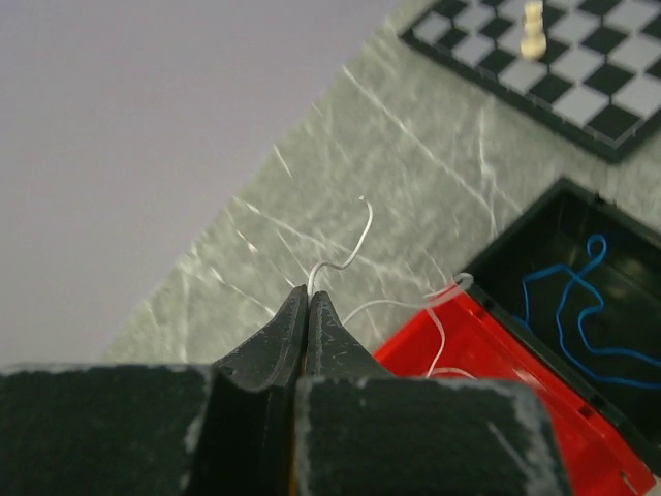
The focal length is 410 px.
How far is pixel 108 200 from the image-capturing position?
0.466 meters

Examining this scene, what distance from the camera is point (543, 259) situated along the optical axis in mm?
364

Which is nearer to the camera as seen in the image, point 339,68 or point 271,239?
point 271,239

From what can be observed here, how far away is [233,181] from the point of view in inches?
22.13

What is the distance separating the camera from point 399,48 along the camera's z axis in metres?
0.545

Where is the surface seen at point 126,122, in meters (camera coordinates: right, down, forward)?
(-0.219, -0.138, 0.433)

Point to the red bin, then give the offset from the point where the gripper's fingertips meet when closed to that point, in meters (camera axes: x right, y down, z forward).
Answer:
(486, 362), offset (0.146, 0.081, 0.208)

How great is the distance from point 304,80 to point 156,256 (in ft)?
1.027

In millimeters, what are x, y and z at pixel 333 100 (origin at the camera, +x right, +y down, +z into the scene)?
(5, -207, 559)

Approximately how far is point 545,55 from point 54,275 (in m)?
0.604

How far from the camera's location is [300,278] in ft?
1.555

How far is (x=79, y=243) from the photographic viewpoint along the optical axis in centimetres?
47.0

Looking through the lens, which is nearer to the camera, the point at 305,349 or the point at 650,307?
the point at 305,349

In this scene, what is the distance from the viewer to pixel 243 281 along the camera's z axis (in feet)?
1.663

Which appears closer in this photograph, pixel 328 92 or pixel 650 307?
pixel 650 307

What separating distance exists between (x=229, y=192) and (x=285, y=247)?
0.134 meters

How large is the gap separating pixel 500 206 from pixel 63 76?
1.445ft

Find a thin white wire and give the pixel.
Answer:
[360, 239]

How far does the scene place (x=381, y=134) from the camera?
1.648 feet
